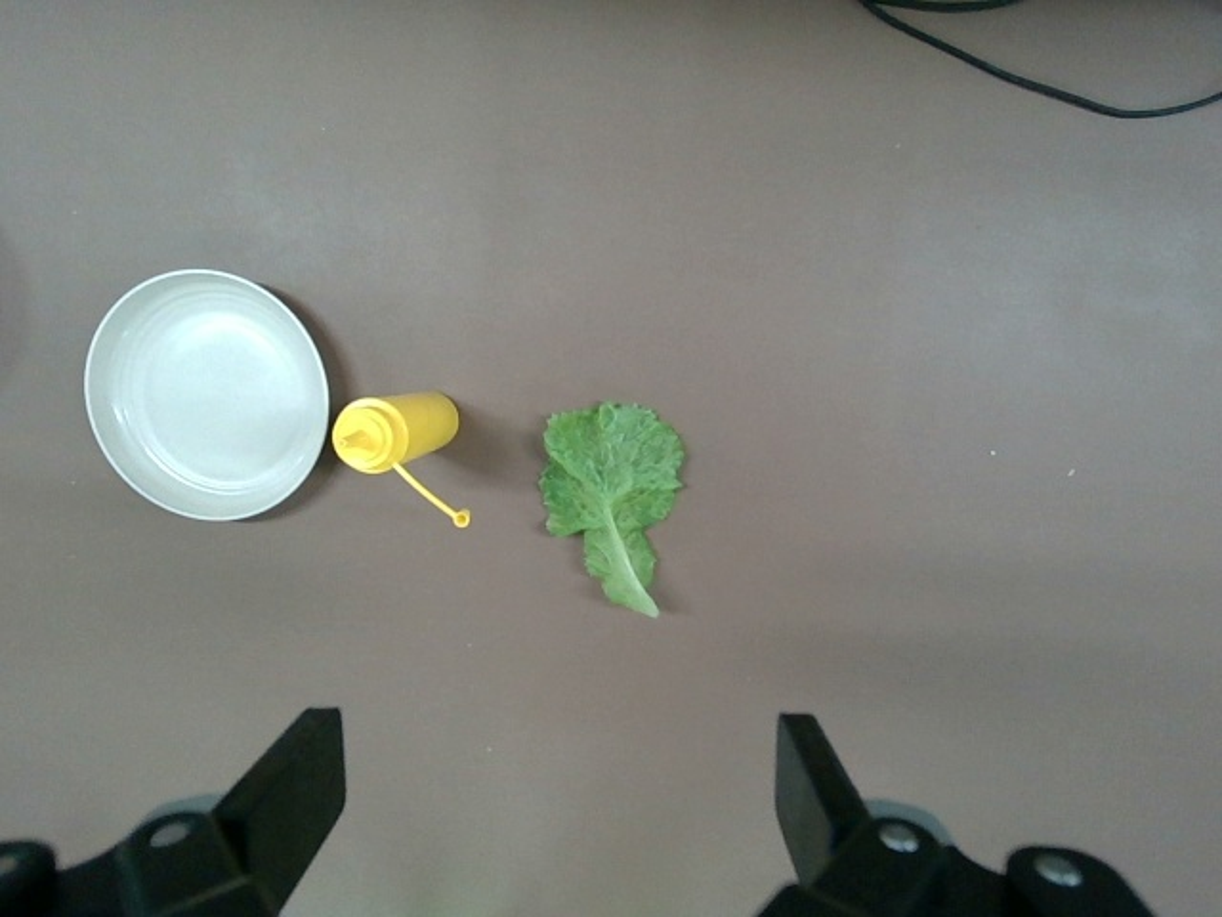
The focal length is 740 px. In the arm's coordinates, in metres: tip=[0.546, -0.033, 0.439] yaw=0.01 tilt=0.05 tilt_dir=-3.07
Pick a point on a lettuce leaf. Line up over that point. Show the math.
Lettuce leaf: pixel (608, 482)
Where the gripper would land: (623, 473)
Error right in the picture ≈ -0.012 m
Error up in the picture ≈ -0.007 m
Picture right, in the arm's axes = (cos(yaw), sin(yaw)) = (cos(0.01), sin(0.01)) = (1.000, 0.010)
Picture up, in the arm's axes = (-sin(yaw), cos(yaw)) = (-0.010, 1.000)
Move = error right · picture right + error up · picture up = -0.012 · (1.000, 0.010) + (-0.007) · (-0.010, 1.000) = (-0.012, -0.007) m
New position = tip + move = (0.546, -0.033) + (-0.012, -0.007) = (0.534, -0.040) m
Length of the move = √((-0.012)² + (-0.007)²) = 0.014 m
Lined up to begin with (within 0.02 m)? 0.014 < 0.02, so yes
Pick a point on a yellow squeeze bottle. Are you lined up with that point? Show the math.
Yellow squeeze bottle: pixel (379, 434)
Where the gripper would land: (623, 473)
Error right in the picture ≈ -0.149 m
Error up in the picture ≈ 0.042 m
Picture right, in the arm's axes = (cos(yaw), sin(yaw)) = (cos(0.01), sin(0.01)) = (1.000, 0.010)
Picture up, in the arm's axes = (-sin(yaw), cos(yaw)) = (-0.010, 1.000)
Move = error right · picture right + error up · picture up = -0.149 · (1.000, 0.010) + 0.042 · (-0.010, 1.000) = (-0.149, 0.041) m
New position = tip + move = (0.546, -0.033) + (-0.149, 0.041) = (0.397, 0.008) m
Length of the move = √((-0.149)² + 0.041²) = 0.155 m
Lined up (within 0.02 m)? 0.155 ≥ 0.02, so no
